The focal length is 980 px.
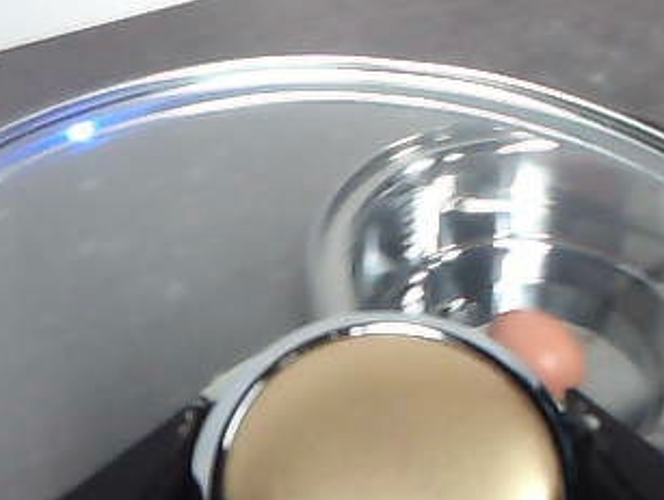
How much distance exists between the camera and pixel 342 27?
864mm

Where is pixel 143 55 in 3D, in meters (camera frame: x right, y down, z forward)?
(-0.162, -0.169, 0.857)

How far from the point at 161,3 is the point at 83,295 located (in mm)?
759

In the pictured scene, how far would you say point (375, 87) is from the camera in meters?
0.22

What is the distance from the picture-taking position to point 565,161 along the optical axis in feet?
0.70

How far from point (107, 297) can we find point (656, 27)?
0.74 metres

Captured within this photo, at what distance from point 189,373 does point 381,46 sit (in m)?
0.68

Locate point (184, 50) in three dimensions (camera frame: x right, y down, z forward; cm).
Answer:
(-12.7, -17.3, 85.5)

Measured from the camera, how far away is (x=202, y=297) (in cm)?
19.4

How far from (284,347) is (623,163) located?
0.394 ft

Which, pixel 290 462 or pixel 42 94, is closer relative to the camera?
pixel 290 462

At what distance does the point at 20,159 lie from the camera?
0.654 feet

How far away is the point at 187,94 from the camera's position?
0.21 meters

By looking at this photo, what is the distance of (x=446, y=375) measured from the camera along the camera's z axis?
0.359ft

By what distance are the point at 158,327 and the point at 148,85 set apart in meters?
0.06

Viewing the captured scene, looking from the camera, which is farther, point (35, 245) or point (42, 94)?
point (42, 94)

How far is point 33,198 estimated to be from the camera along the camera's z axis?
19.6cm

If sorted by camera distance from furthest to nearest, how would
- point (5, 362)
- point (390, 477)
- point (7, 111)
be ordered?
point (7, 111) > point (5, 362) > point (390, 477)

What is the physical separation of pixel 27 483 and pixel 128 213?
0.06 metres

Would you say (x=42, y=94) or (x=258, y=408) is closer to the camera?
(x=258, y=408)

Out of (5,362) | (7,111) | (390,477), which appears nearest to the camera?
(390,477)

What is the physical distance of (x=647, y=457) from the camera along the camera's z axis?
10.7 cm

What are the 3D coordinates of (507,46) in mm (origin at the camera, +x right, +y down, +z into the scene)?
(148, -173, 821)
